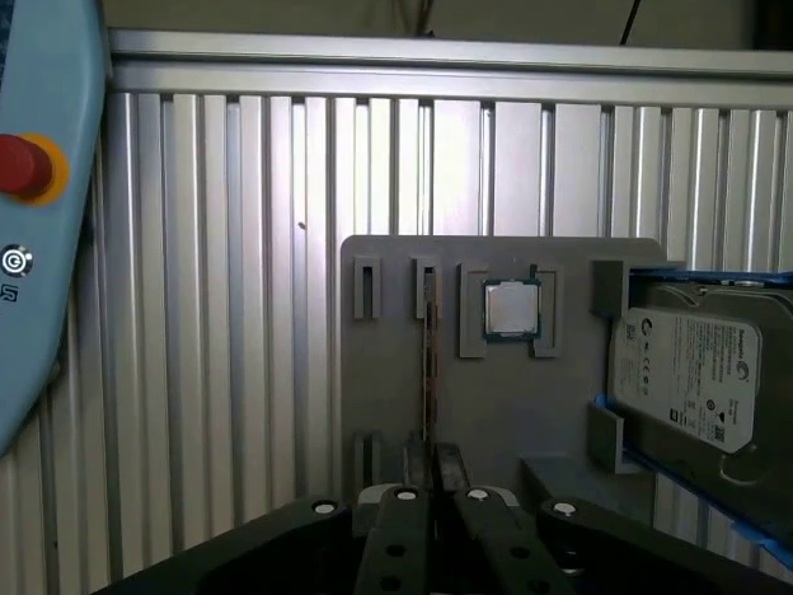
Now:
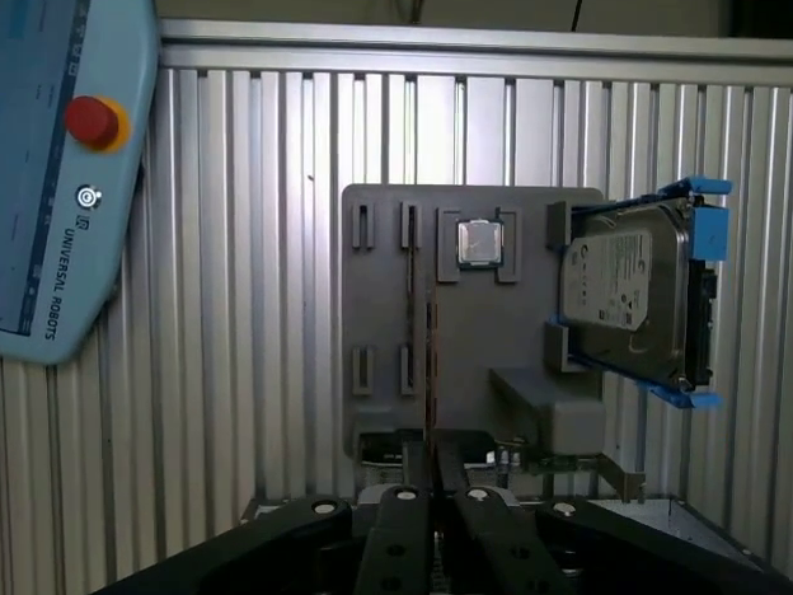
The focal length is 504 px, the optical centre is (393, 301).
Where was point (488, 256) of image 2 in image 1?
[522, 325]
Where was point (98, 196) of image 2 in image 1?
[28, 259]
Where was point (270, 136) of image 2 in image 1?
[251, 175]
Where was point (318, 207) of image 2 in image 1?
[311, 262]
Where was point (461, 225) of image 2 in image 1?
[490, 288]
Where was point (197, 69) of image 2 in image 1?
[160, 92]
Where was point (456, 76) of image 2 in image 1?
[482, 101]
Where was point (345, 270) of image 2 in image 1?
[344, 340]
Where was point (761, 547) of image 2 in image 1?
out of view
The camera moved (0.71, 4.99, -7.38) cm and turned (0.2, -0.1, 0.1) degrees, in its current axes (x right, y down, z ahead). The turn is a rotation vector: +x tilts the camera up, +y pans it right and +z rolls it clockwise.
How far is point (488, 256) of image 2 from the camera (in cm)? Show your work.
In image 1: (522, 325)
Lens distortion: small
Without the rotation = (522, 325) rotated by (-0.2, 0.1, -0.1) degrees = (523, 327)
Parallax in y = 327 − 256 = 71 px
Pixels from centre = 327 − 301 = 26 px
Depth = (focal length × move down − pixels from centre × move ahead) / parallax = (504 × 4.99 − 26 × (-7.38)) / 71 = (2514.96 − (-191.88)) / 71 = 2706.84 / 71 = 38.1 cm
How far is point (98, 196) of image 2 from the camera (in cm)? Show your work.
In image 1: (28, 259)
Lens distortion: small
Without the rotation = (28, 259) rotated by (-0.2, 0.1, -0.1) degrees = (29, 261)
Parallax in x = 29 − 98 = -69 px
Pixels from centre = 29 − 393 = -364 px
Depth = (focal length × move right − pixels from centre × move ahead) / parallax = (504 × 0.71 − (-364) × (-7.38)) / (-69) = (357.84 − 2686.32) / (-69) = -2328.48 / (-69) = 33.7 cm
